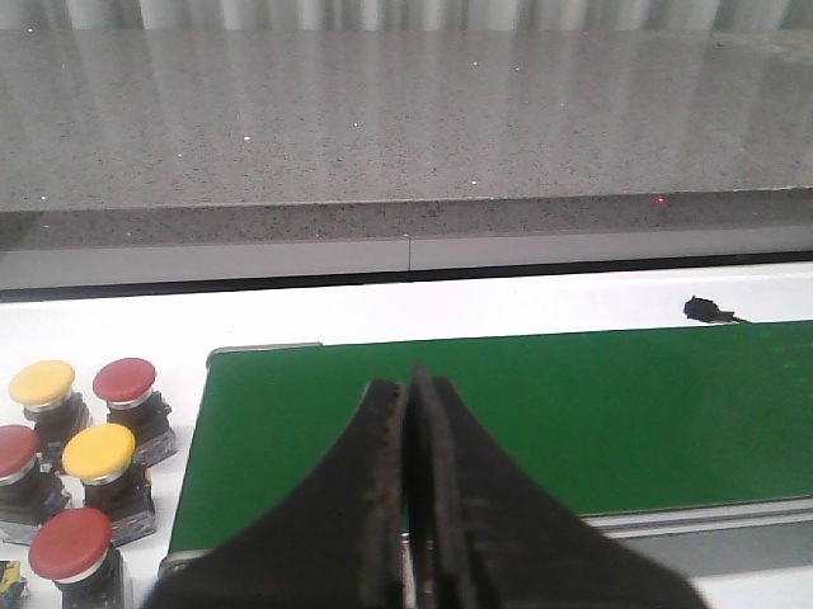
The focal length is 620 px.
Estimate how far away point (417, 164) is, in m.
0.63
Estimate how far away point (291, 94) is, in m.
0.79
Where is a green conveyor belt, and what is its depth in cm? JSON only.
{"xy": [676, 418], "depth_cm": 39.6}
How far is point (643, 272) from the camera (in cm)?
65.1
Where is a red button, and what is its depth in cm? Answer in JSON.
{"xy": [125, 379], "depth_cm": 40.9}
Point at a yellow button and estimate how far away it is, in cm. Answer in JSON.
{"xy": [41, 383], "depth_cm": 40.4}
